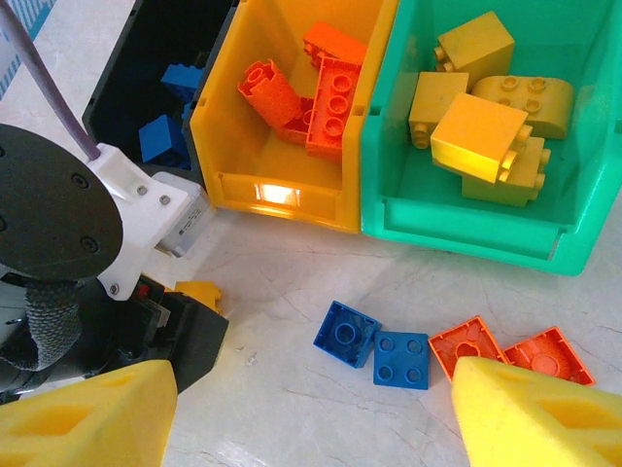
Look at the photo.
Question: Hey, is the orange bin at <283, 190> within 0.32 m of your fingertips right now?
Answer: yes

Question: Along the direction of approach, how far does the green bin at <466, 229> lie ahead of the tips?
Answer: approx. 0.125 m

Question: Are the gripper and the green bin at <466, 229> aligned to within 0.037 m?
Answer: no

